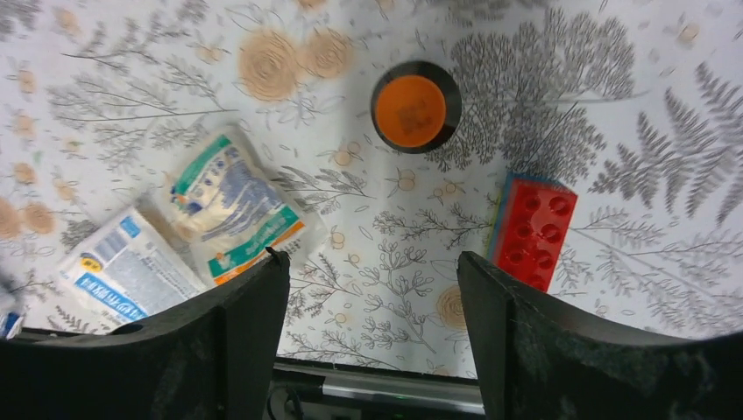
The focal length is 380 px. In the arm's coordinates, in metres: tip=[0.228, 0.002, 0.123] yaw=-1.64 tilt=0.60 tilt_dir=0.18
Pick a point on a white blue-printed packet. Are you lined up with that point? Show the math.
White blue-printed packet: at (127, 277)
Spot straight below the gripper: (404, 190)
Offset right in the picture ≈ -0.219 m
Offset up in the picture ≈ -0.073 m
Picture right, in the arm's axes = (cos(yaw), sin(yaw)) = (cos(-1.64), sin(-1.64)) = (-0.069, -0.998)
Picture up, in the arm's axes = (-sin(yaw), cos(yaw)) = (0.998, -0.069)
Move = offset right · picture right + offset up · picture up = -0.219 · (-0.069, -0.998) + (-0.073) · (0.998, -0.069) = (-0.058, 0.224) m
Target = tip + move = (0.228, 0.002) + (-0.058, 0.224) = (0.170, 0.226) m
Distance to move = √((-0.058)² + 0.224²) = 0.231 m
Lined up (within 0.02 m)? 0.231 ≥ 0.02, so no
